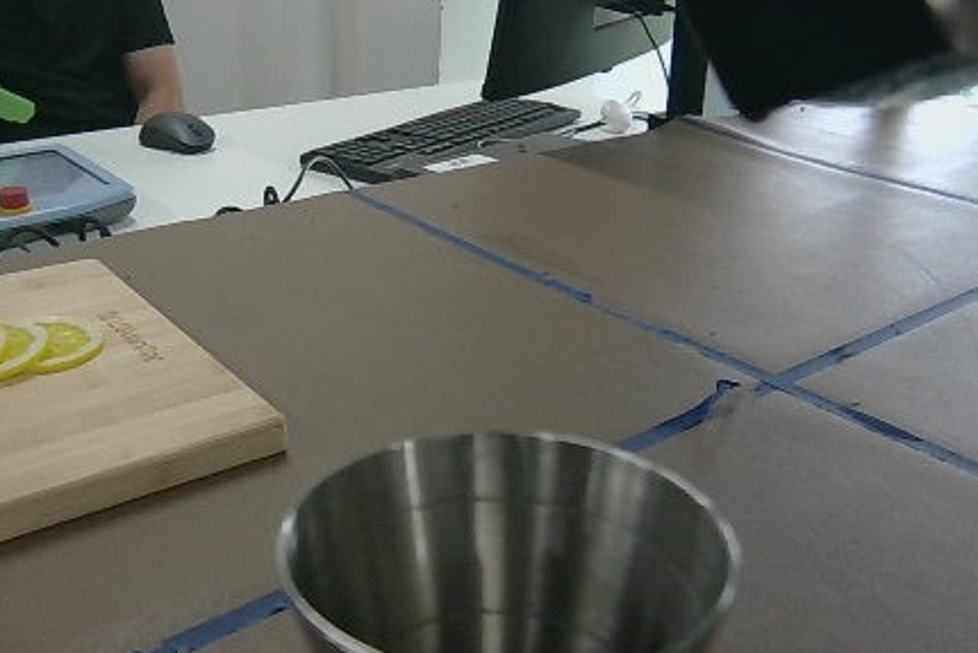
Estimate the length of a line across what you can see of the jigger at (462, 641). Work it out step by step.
Physical size ≈ 4.0 cm
Opposite edges: (310, 641), (706, 641)
Apparent size = 706 - 310 = 396 px
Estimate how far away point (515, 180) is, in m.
0.867
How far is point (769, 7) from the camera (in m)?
0.107
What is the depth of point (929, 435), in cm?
49.5
